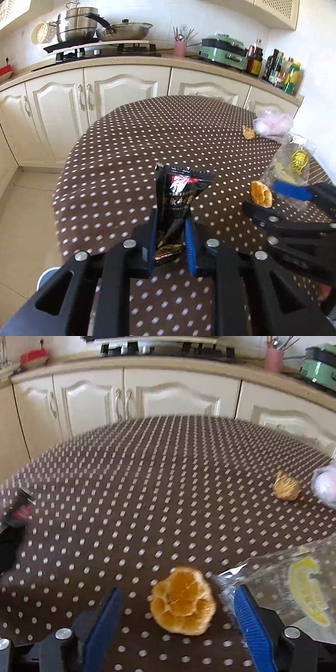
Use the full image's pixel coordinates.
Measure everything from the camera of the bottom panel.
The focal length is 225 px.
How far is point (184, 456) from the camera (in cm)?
25.0
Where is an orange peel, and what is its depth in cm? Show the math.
Pixel: (182, 600)
Opposite edges: (151, 594), (216, 606)
Size in pixels = √((216 - 151)² + (606 - 594)²) = 66 px
Actual size ≈ 3.8 cm
Depth = focal length × actual size / size in pixels = 225 × 3.8 / 66 = 13.0 cm
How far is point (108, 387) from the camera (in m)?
0.689
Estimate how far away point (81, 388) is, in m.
0.725
